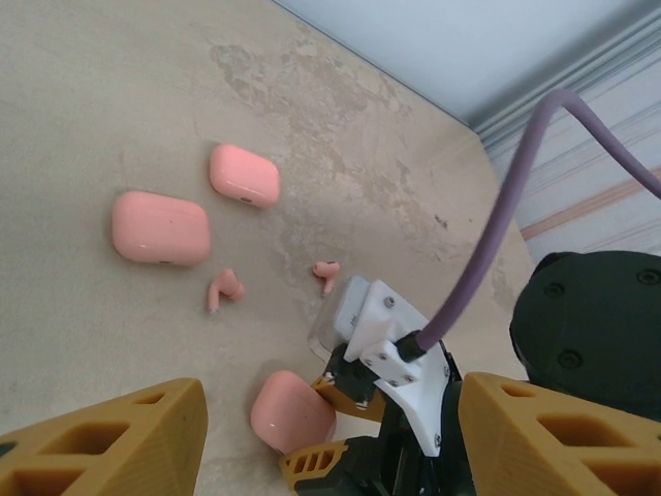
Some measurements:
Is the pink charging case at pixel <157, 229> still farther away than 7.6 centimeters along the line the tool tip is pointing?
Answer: yes
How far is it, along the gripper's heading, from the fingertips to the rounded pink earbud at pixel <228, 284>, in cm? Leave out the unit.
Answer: 16
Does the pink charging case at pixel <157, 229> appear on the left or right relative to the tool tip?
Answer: left
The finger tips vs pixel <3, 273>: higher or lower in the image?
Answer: lower
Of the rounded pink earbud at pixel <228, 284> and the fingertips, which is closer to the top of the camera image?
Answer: the rounded pink earbud at pixel <228, 284>
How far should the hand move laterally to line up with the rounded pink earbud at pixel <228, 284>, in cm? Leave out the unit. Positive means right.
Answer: -7
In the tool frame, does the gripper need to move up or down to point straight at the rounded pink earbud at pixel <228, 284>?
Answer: down
